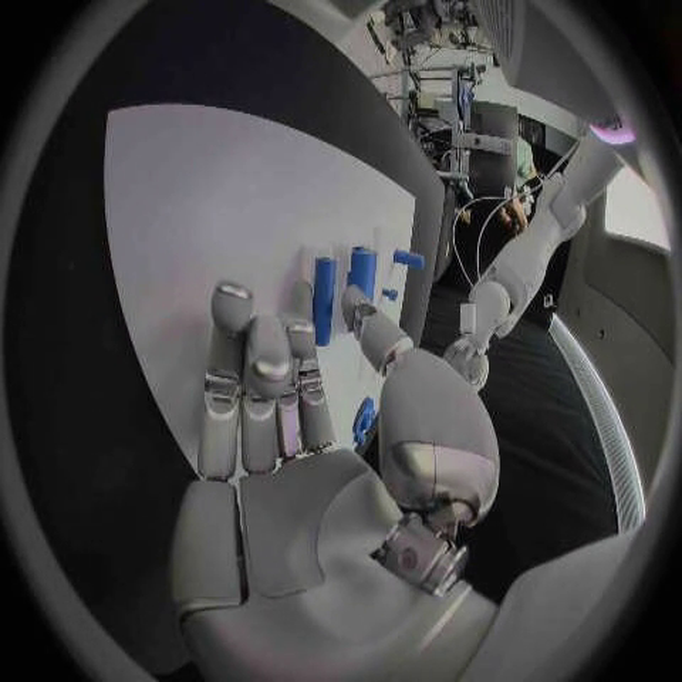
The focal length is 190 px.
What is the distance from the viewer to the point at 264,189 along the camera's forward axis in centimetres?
9.3

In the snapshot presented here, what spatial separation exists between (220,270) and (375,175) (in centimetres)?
17.8

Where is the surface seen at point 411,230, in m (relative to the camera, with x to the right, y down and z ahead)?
(0.134, -0.157, 0.304)

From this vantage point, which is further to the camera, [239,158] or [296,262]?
[296,262]

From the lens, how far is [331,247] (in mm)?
152

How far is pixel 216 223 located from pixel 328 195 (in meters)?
0.09

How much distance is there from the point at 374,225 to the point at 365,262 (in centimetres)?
7.2

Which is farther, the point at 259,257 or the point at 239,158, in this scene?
the point at 259,257

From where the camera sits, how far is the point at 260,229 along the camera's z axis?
99mm

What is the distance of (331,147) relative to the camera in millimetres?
121

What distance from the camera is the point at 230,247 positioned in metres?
0.09

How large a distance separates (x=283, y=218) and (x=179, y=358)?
9.0 centimetres

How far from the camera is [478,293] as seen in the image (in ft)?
1.09

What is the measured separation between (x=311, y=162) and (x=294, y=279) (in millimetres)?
69

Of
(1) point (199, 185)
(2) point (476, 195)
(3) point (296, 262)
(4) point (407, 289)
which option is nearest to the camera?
(1) point (199, 185)

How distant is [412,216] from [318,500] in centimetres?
35.5

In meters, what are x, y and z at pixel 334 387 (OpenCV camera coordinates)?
(-0.002, 0.044, 0.221)

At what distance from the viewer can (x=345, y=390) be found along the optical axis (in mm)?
250

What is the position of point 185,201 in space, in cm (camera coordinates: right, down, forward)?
(-7.0, -5.2, 6.2)

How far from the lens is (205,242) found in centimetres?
7.7

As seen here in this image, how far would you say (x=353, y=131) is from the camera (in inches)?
5.26

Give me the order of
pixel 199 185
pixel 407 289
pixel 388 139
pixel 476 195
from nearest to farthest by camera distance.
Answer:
pixel 199 185, pixel 388 139, pixel 407 289, pixel 476 195

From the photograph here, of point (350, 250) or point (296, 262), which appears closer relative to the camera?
point (296, 262)
